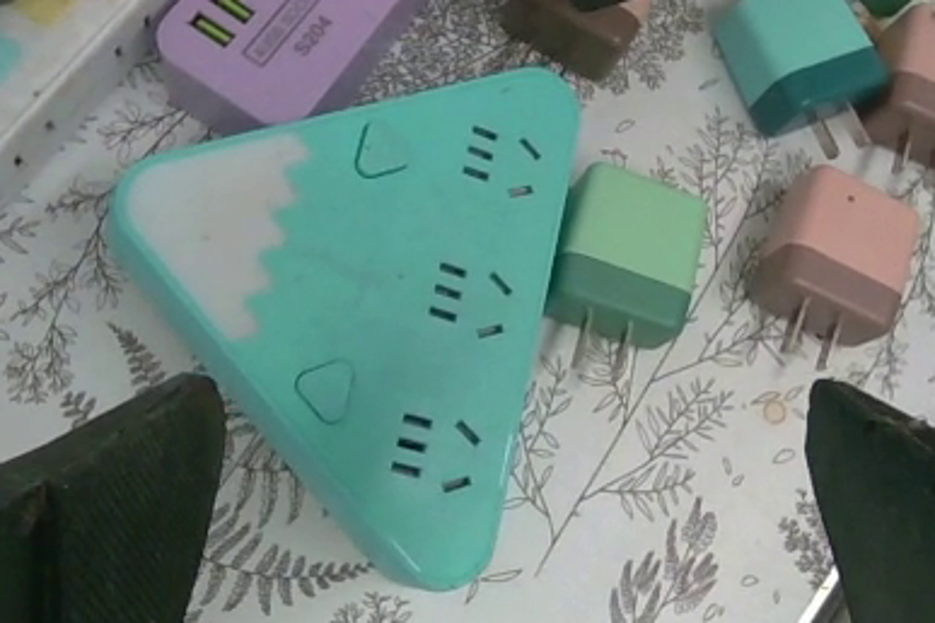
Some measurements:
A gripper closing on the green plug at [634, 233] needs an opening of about 0.041 meters.
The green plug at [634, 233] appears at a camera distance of 0.280 meters.
